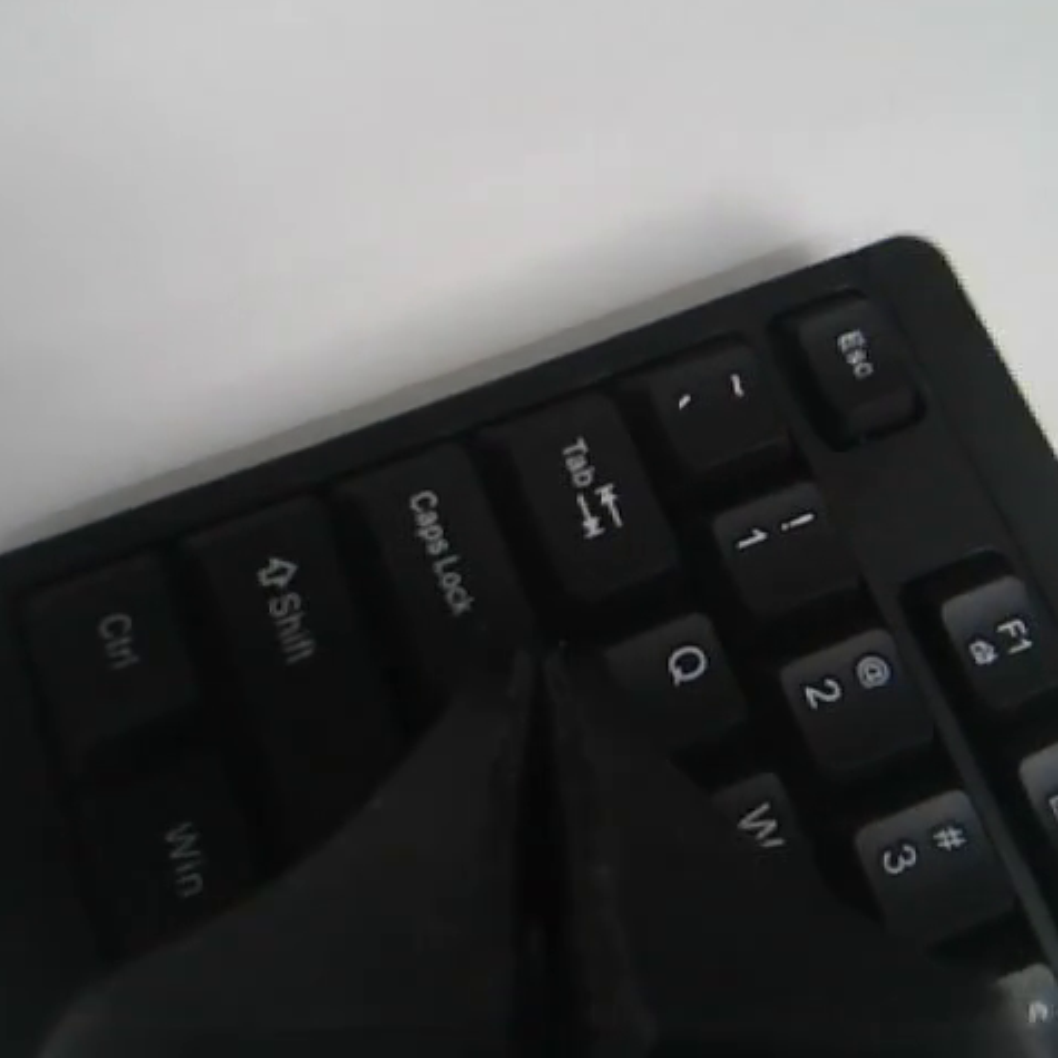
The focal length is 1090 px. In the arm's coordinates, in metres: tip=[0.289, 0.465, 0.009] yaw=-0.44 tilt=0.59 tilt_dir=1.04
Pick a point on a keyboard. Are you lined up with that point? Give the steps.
Keyboard: pixel (787, 500)
Going straight down, the gripper lands at: (521, 777)
Gap right in the image ~ 0.030 m
Gap up in the image ~ 0.034 m
Image right, in the arm's axes = (cos(yaw), sin(yaw)) = (cos(-0.44), sin(-0.44)) = (0.905, -0.426)
Image up, in the arm's axes = (-sin(yaw), cos(yaw)) = (0.426, 0.905)
Move = gap right * image right + gap up * image up = 0.030 * (0.905, -0.426) + 0.034 * (0.426, 0.905) = (0.042, 0.018) m
Target = tip + move = (0.289, 0.465) + (0.042, 0.018) = (0.331, 0.483) m
Length of the move = sqrt(0.042**2 + 0.018**2) = 0.046 m
Lined up (within 0.02 m)? 0.046 >= 0.02, so no
